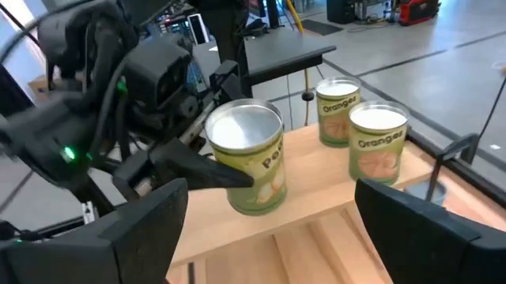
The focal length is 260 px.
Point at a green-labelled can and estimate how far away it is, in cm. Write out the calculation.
Position in the image: (337, 89)
Opposite edges: (338, 77), (338, 147)
Size in pixels = 147 - 77 = 70 px
Physical size ≈ 11.3 cm
Depth = focal length × physical size / size in pixels = 260 × 11.3 / 70 = 42.0 cm
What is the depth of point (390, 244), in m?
0.085
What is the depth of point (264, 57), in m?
0.909
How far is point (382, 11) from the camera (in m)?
4.328
